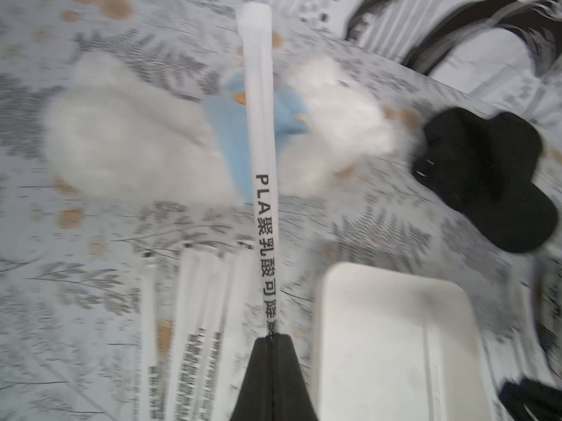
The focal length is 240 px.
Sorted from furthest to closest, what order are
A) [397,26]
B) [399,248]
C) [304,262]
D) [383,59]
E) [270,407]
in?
[383,59], [397,26], [399,248], [304,262], [270,407]

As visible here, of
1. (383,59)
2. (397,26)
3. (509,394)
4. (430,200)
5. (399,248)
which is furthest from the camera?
(383,59)

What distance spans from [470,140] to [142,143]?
1.304 feet

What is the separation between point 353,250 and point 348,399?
0.150 meters

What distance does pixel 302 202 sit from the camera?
0.307 meters

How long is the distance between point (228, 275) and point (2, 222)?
0.212m

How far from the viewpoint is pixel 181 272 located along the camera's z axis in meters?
0.240

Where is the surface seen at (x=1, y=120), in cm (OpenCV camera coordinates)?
(-28.6, -8.6, 22.8)

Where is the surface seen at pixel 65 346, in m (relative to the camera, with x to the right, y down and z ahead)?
(-0.188, 0.111, 0.195)

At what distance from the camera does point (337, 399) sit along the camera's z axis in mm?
247

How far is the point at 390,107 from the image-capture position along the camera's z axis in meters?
0.406

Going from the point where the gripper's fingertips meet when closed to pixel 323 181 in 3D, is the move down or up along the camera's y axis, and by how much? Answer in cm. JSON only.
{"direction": "up", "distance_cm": 7.1}

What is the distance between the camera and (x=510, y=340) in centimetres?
33.6

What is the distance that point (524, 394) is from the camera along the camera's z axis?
6.84 inches

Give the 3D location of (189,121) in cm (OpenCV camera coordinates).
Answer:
(-8.8, -7.9, 22.2)

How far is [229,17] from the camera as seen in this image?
1.178ft

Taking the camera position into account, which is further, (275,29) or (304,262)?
(275,29)

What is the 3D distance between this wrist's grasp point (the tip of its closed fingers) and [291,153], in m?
0.121

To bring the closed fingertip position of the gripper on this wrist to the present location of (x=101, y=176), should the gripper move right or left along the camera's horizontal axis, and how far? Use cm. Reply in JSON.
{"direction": "left", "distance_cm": 10.2}

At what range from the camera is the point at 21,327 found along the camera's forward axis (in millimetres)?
190

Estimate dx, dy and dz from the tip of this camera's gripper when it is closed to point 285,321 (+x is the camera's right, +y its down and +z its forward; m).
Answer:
(0.009, 0.062, 0.163)

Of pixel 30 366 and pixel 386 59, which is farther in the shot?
pixel 386 59

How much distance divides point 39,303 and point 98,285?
0.151ft

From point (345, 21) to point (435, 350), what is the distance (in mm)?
475

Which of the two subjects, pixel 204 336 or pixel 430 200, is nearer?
pixel 204 336

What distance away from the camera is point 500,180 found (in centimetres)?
32.2

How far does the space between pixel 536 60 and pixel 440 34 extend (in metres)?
0.174
